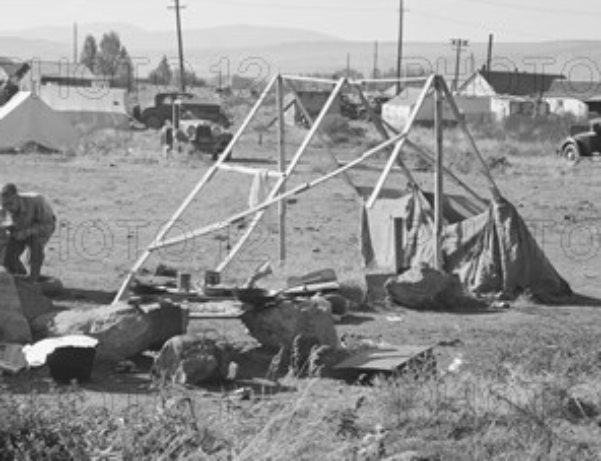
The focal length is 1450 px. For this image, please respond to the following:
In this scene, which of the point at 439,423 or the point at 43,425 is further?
the point at 439,423

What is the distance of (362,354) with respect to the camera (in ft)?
32.5

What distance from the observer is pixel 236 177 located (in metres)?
27.2

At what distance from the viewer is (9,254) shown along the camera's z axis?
1270 centimetres

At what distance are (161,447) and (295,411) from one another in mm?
859

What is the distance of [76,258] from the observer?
15.7 metres

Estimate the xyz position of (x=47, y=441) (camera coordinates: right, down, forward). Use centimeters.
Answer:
(-123, 103, 701)

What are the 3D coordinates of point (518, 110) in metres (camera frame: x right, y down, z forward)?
(11.13, -6.14, 74.87)

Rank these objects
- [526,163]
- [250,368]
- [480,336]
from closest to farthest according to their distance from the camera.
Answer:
[250,368] < [480,336] < [526,163]

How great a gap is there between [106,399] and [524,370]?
9.27ft

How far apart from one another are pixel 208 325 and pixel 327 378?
6.18 feet

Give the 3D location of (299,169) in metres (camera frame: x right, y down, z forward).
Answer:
(-0.03, -1.36, 32.25)

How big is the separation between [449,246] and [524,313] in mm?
1394

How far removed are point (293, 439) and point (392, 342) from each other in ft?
13.3

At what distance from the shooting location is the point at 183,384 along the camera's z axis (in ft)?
29.6

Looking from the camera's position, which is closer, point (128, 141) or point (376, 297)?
point (376, 297)

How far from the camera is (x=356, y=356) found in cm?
988

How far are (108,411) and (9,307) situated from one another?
7.27ft

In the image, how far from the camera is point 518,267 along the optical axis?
13.5m

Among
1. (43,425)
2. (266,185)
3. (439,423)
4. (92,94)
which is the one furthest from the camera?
(92,94)

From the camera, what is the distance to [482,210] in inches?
592

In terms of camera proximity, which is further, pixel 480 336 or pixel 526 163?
pixel 526 163

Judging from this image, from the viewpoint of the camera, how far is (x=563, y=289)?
14.0m
